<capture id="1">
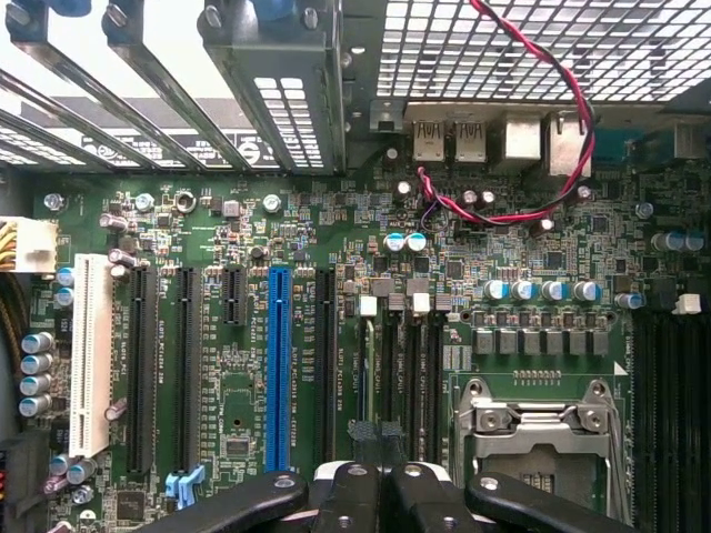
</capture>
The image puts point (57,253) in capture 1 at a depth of twenty centimetres.
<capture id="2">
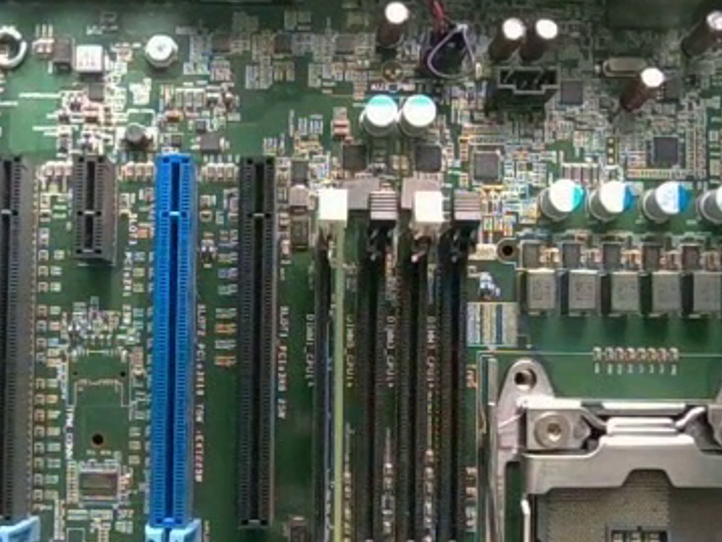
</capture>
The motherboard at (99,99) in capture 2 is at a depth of twenty centimetres.
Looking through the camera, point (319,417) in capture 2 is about twenty centimetres away.
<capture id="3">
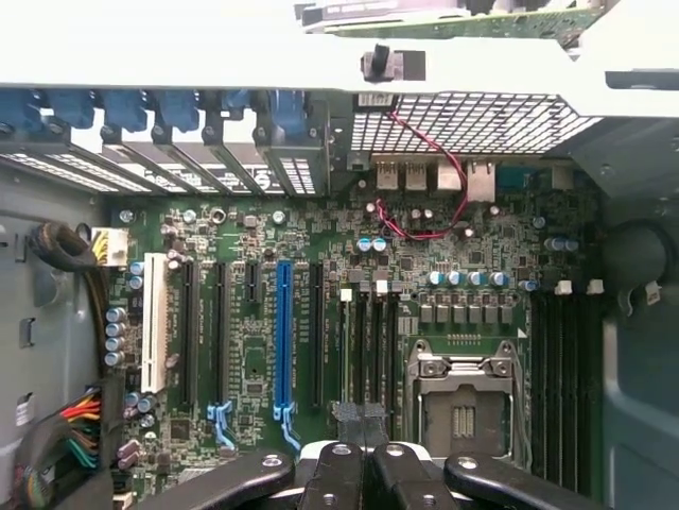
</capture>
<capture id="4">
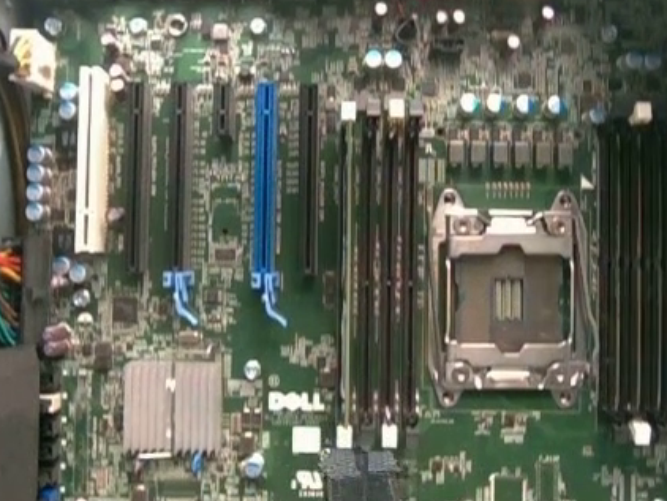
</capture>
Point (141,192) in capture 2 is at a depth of twenty centimetres.
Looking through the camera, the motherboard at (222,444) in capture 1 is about twenty centimetres away.
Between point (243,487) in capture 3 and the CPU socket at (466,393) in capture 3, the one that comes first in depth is point (243,487) in capture 3.
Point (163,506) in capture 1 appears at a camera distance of twenty centimetres.
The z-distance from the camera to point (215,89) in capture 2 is twenty-one centimetres.
